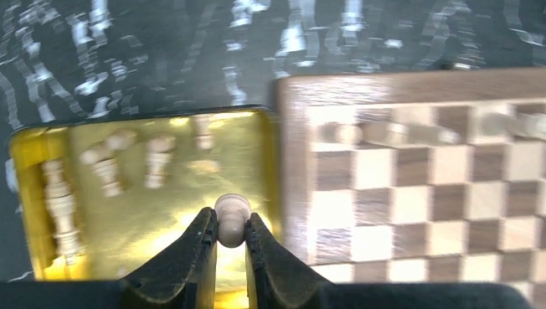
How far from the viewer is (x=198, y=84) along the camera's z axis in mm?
276

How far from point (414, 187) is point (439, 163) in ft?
0.085

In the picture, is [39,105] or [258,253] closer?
[258,253]

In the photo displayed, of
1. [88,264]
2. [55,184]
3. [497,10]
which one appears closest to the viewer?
[55,184]

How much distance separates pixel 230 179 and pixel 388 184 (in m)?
0.120

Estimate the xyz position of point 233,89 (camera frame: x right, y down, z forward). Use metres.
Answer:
(-0.031, -0.050, 0.281)

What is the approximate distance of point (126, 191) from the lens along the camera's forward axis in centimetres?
27.2

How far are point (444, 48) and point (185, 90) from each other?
0.207m

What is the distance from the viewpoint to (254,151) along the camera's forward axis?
28.5cm

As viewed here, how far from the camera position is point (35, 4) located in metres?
0.250

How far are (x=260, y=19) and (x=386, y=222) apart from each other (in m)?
0.182

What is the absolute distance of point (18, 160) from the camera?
217mm

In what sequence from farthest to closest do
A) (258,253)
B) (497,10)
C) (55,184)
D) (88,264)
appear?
(497,10) → (88,264) → (55,184) → (258,253)

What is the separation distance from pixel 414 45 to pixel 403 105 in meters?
0.056

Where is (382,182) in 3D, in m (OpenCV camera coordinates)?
(0.082, 0.021, 0.283)

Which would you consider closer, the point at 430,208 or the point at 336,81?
the point at 336,81

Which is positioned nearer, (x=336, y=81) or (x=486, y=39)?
(x=336, y=81)

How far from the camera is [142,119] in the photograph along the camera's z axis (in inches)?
10.54

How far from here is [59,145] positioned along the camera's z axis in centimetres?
25.9

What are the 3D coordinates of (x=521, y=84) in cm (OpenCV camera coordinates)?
(18.5, -5.2, 29.3)

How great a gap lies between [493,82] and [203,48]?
0.218m

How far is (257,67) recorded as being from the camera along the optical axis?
28.2 centimetres

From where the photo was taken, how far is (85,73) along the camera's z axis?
261 millimetres
